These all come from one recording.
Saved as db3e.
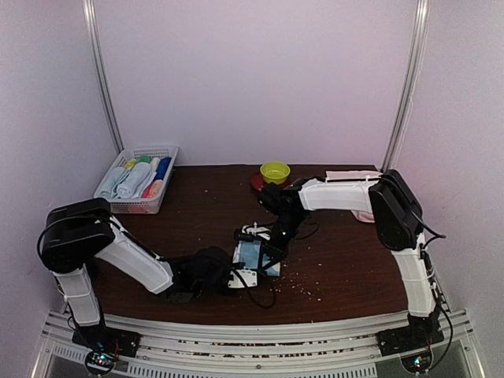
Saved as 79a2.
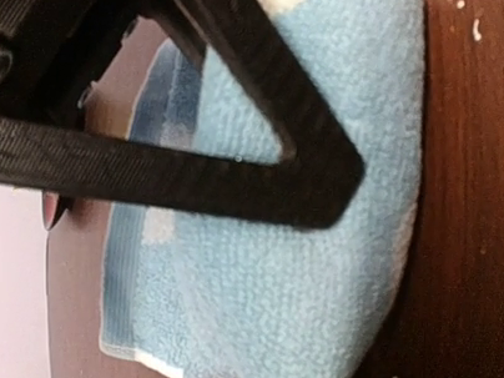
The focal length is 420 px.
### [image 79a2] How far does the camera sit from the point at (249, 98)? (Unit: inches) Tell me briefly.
That's 2.9 inches.

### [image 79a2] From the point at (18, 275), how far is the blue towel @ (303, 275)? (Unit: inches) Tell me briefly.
They're about 22.1 inches apart.

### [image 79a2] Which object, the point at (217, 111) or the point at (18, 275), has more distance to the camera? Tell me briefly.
Probably the point at (18, 275).

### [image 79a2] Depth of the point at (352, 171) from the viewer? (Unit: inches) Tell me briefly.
Maybe 2.8 inches.

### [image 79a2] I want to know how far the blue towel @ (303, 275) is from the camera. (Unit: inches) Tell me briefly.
2.8 inches or so.

